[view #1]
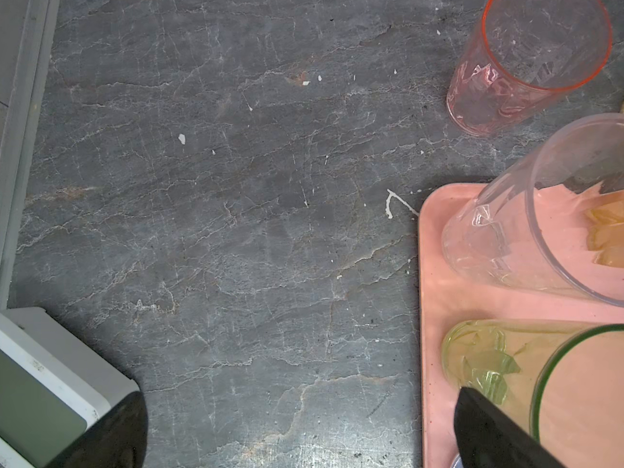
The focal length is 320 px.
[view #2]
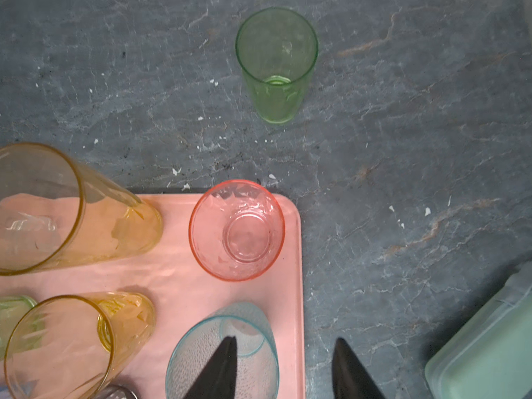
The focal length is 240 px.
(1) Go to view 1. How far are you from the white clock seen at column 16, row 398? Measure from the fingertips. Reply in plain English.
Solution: The gap between the jaw tips and the white clock seen at column 16, row 398 is about 26.1 centimetres.
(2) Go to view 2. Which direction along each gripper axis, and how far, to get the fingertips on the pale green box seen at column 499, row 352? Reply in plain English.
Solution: The three-part move needed to put the fingertips on the pale green box seen at column 499, row 352 is 22.3 centimetres right, 14.1 centimetres down and 9.3 centimetres forward.
